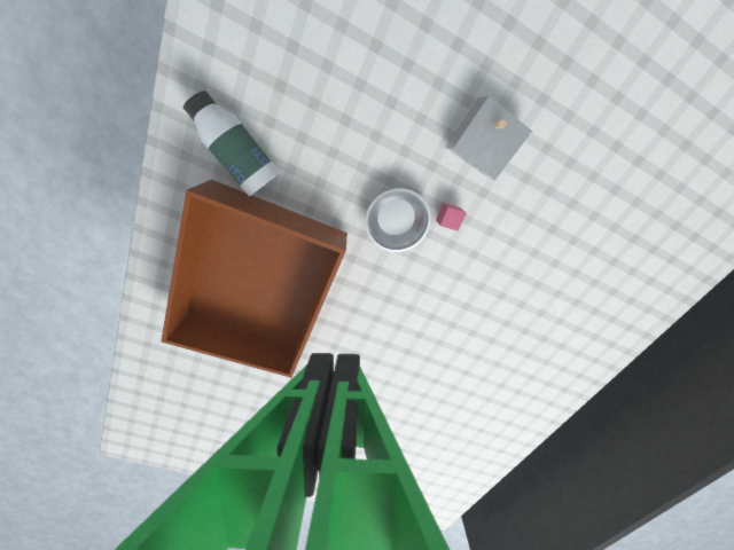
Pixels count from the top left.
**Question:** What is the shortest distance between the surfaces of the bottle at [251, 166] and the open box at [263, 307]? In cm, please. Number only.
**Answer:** 0.6

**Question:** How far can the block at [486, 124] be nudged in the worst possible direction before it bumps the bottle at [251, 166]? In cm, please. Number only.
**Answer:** 19.7

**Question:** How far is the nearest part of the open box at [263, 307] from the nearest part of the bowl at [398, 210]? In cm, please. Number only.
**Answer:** 2.7

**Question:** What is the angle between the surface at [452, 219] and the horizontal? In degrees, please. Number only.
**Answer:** 0

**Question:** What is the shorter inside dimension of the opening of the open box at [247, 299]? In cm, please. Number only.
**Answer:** 16.8

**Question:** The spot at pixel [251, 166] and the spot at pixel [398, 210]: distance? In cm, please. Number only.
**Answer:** 18.1

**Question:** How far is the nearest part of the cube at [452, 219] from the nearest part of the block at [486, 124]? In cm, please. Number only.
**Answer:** 4.7

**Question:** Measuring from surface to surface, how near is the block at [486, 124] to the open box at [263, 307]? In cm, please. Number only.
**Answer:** 16.0

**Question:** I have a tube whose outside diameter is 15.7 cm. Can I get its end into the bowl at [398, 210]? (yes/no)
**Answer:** No

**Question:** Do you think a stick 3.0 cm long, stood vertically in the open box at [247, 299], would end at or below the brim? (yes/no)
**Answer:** Yes

